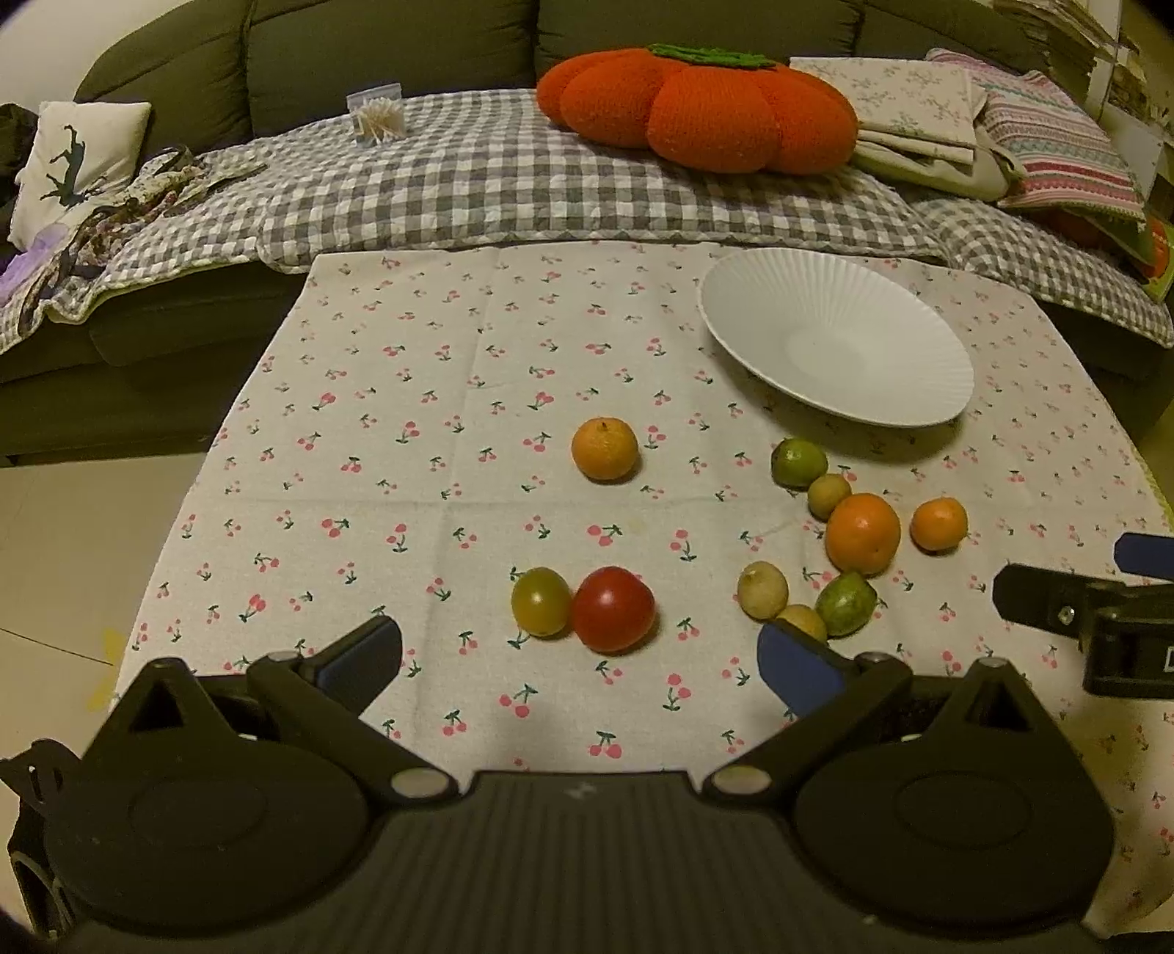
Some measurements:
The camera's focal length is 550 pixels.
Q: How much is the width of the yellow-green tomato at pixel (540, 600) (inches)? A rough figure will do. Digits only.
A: 1
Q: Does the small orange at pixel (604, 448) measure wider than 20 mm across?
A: Yes.
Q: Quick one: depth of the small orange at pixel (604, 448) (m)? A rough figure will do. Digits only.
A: 0.29
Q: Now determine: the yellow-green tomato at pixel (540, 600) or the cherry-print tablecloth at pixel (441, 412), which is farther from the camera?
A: cherry-print tablecloth
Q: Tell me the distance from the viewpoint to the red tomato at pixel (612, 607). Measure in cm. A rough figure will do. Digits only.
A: 23
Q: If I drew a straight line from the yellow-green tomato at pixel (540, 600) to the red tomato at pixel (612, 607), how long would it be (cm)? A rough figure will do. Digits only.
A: 3
